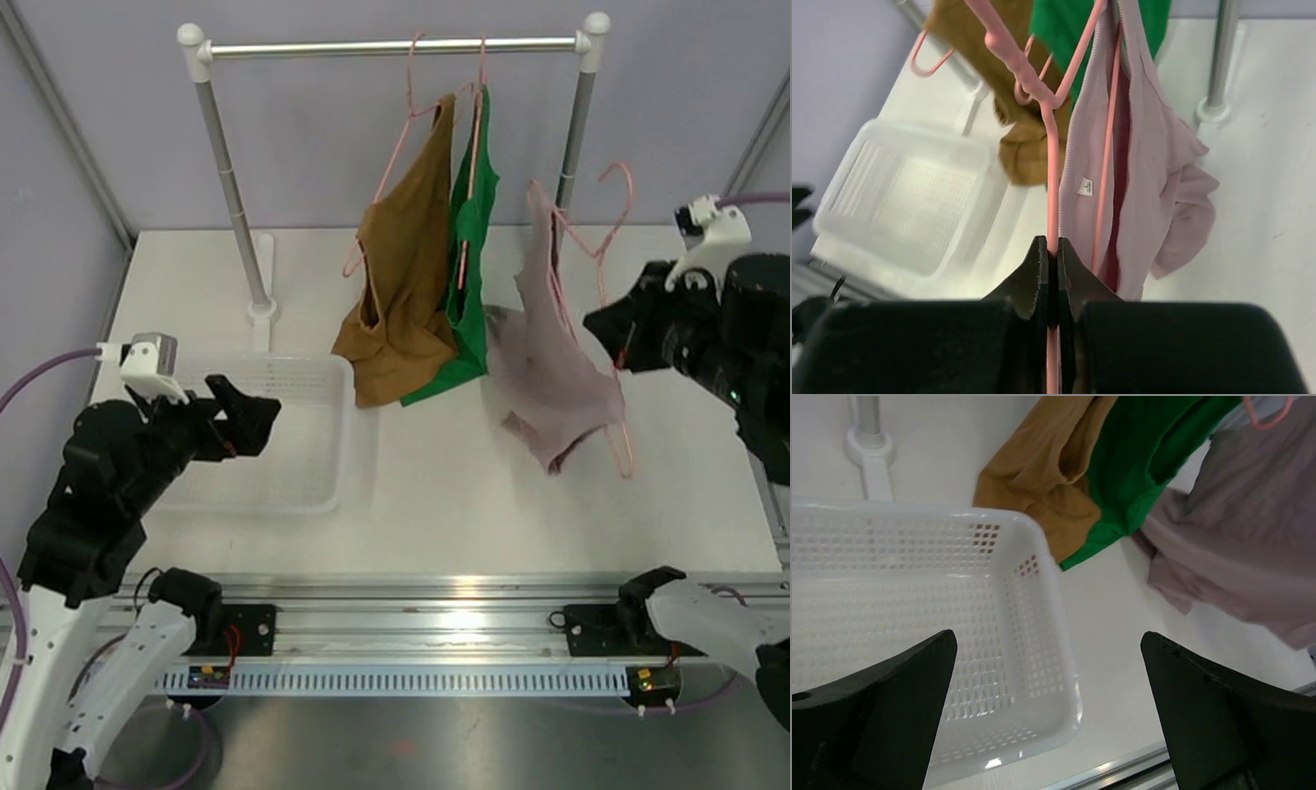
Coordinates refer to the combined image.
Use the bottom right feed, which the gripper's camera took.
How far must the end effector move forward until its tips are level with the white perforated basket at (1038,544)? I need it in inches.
That'd be 8.4in.
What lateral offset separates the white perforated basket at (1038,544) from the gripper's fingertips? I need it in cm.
Best guess: 1.9cm left.
